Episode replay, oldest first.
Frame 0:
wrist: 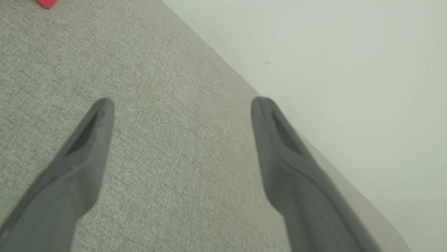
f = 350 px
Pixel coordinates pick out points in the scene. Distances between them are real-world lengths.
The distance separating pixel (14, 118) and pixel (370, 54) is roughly 0.648 m.
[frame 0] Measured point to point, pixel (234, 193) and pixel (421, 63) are 0.565 m apart.
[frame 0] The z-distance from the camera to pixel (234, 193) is 0.304 m.
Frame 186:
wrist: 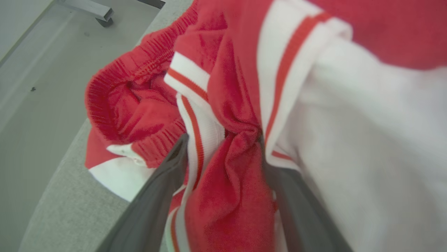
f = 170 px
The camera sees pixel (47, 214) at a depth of 0.122 m.
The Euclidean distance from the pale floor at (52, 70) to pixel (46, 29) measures 0.180 m.
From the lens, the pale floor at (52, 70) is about 0.607 m away.
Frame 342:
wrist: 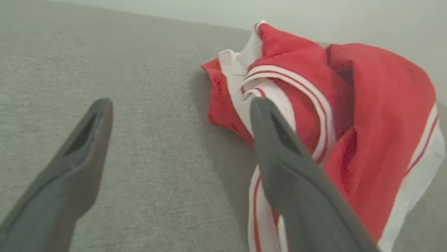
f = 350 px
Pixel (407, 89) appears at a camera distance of 0.242 m.
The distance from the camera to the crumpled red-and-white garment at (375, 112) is 0.219 m.
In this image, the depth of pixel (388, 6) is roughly 0.832 m.
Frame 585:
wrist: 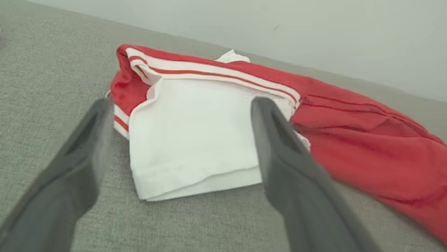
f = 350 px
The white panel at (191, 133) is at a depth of 0.245 m.
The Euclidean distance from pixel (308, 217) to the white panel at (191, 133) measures 0.174 m.
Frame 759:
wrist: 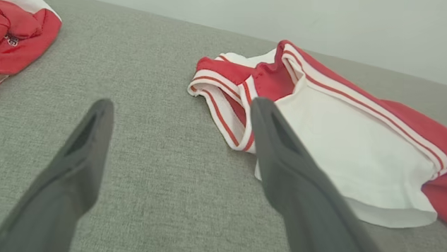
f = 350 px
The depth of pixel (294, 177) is 0.082 m.
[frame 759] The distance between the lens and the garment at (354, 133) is 0.278 m.
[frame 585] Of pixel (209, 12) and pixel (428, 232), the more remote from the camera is pixel (209, 12).
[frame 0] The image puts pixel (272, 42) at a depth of 0.655 m.
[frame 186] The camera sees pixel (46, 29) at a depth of 0.620 m.
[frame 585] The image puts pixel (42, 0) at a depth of 0.570 m.
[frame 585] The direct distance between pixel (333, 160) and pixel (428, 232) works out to 0.093 m.
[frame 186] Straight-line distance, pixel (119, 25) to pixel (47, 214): 0.778 m.
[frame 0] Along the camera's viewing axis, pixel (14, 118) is 0.179 m out.
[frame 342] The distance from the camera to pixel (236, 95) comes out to 0.255 m.
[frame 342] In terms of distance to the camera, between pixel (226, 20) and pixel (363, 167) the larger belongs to pixel (226, 20).
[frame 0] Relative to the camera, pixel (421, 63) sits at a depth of 0.693 m.
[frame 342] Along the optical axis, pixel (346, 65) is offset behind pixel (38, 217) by 0.181 m.
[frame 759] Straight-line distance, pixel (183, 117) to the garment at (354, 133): 0.132 m.
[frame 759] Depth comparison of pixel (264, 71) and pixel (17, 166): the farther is pixel (264, 71).
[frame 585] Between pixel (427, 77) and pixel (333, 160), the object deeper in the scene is pixel (427, 77).
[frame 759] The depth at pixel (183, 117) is 0.280 m.
